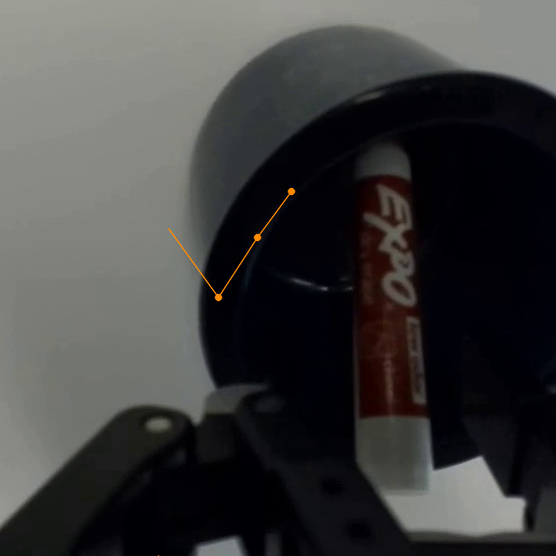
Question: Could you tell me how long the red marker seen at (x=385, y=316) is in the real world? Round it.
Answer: 8 centimeters

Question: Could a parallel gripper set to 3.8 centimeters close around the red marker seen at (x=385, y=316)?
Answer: yes

